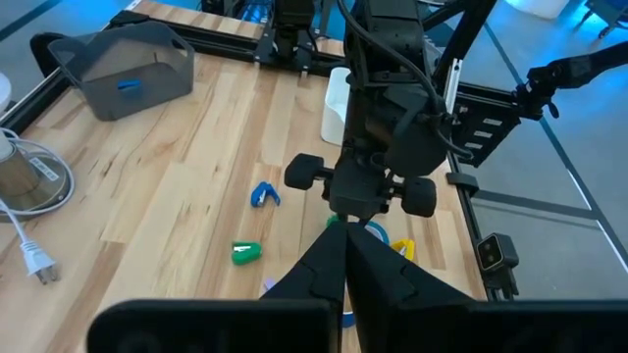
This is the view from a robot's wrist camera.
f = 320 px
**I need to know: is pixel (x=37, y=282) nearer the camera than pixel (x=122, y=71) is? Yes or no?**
Yes.

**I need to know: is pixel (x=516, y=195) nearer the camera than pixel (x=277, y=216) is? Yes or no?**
No.

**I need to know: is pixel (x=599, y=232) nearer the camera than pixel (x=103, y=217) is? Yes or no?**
No.

